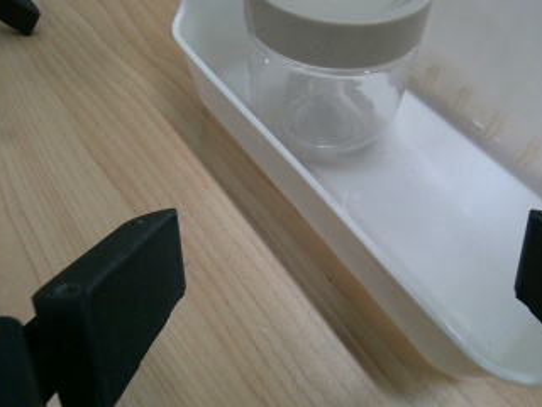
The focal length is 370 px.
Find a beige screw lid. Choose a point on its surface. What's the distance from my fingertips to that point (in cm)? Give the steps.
Where the fingertips would meet: at (345, 224), depth ≈ 11.2 cm
Beige screw lid: at (344, 34), depth ≈ 13.0 cm
Ahead = object depth − fingertip depth = 13.0 − 11.2 = 1.8 cm
Right of the fingertips ≈ 0.1 cm
Down from the fingertips ≈ -6.6 cm
Straight-line distance = √(ahead² + right² + down²) = √(1.8² + 0.1² + (-6.6)²) = 6.8 cm
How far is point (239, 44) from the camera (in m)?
0.23
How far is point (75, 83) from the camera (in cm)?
23.0
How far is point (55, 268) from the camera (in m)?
0.17
